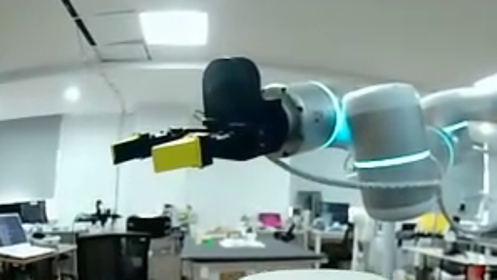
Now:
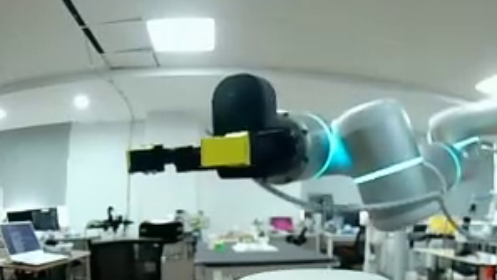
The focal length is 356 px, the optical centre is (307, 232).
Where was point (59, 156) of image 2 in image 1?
[49, 148]
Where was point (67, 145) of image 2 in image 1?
[57, 137]
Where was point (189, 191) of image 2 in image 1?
[178, 186]
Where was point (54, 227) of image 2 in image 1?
[42, 220]
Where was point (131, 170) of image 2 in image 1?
[117, 159]
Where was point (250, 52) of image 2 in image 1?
[242, 45]
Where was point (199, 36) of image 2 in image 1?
[192, 29]
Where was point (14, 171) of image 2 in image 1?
[3, 163]
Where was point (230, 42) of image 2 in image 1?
[222, 36]
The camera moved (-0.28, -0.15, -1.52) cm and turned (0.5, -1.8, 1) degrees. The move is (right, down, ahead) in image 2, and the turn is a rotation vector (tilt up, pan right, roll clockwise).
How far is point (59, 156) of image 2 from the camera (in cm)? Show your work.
Match in image 1: (49, 148)
Lens distortion: too large to triangulate
Depth by eye ≈ 340.3 cm
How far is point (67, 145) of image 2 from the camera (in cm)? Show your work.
Match in image 1: (57, 137)
Lens distortion: too large to triangulate
Depth by eye ≈ 343.1 cm
